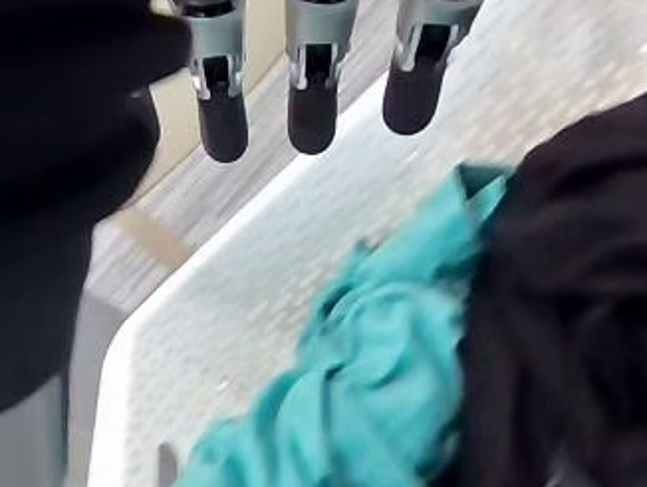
The camera depth at the spot at (298, 112) is 0.174 m.
In camera coordinates, the spot at (550, 404) has a depth of 0.225 m.
The picture puts the spot at (439, 311) at a depth of 0.268 m.
A straight line from the spot at (118, 82) to the spot at (467, 259) would be 0.234 m long.
